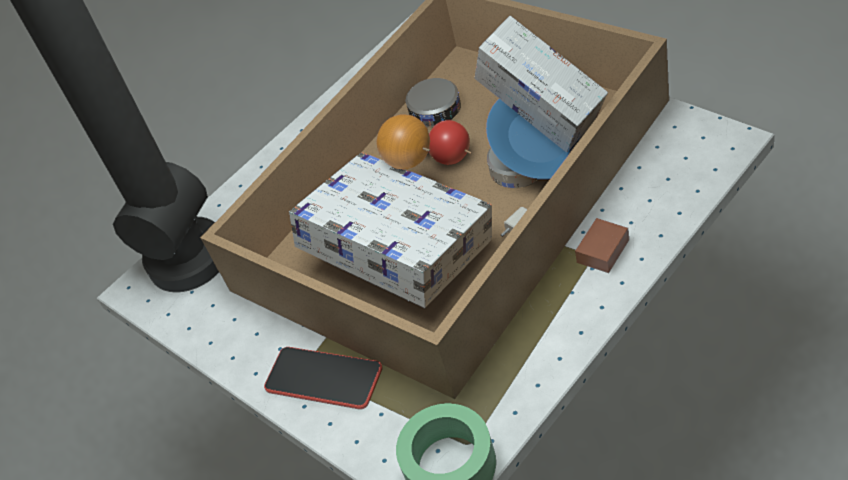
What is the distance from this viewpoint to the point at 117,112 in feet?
4.47

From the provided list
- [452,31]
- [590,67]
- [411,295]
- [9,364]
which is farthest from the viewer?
[9,364]

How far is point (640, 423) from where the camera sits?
2.02 m

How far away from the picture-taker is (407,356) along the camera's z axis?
1354 millimetres

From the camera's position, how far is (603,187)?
1.54 meters

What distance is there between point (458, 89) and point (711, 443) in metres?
0.80

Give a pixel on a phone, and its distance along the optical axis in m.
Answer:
[323,377], 1.419 m

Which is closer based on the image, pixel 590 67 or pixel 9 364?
pixel 590 67

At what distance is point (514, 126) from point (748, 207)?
0.93 m

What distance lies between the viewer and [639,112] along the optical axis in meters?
1.56

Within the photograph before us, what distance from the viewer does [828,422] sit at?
194.4 cm

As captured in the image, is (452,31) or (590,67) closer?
(590,67)

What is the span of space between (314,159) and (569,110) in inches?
15.45

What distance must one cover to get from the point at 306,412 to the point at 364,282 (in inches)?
8.49

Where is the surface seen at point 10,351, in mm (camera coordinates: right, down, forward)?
(-948, 256, 2465)

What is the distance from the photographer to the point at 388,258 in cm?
138.3

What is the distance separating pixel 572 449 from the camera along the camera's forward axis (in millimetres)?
2013

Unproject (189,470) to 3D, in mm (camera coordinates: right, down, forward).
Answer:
(-470, 462, 2154)
